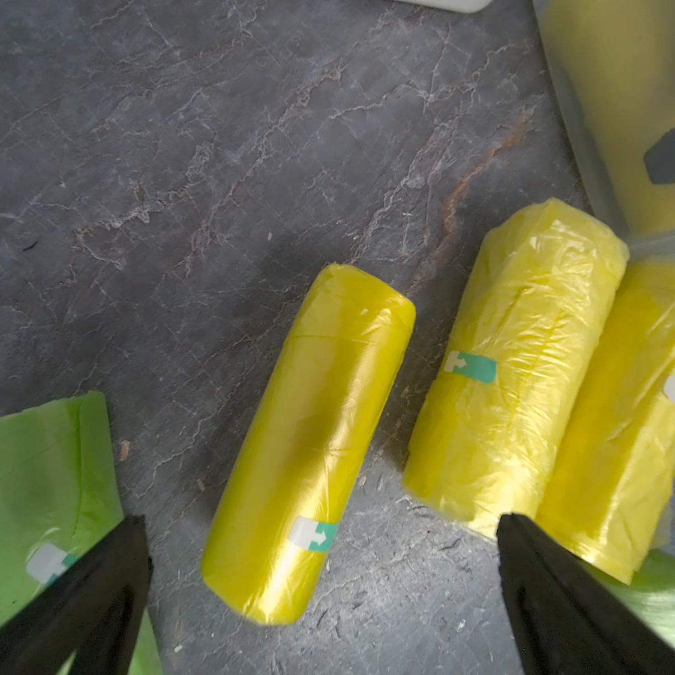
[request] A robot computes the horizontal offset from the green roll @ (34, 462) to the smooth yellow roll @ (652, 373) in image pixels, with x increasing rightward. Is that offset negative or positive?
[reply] positive
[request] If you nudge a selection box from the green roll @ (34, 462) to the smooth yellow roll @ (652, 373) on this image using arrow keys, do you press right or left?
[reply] right
